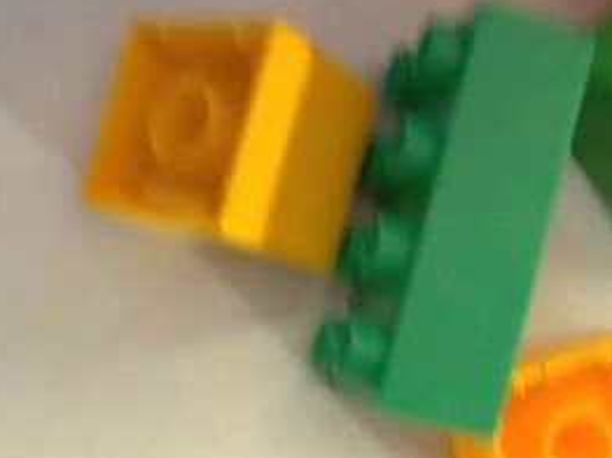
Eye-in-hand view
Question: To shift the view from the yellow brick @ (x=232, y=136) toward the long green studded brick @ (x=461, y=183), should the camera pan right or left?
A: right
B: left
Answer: A

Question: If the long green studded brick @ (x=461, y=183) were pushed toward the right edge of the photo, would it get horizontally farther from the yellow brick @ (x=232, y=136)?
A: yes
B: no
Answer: A

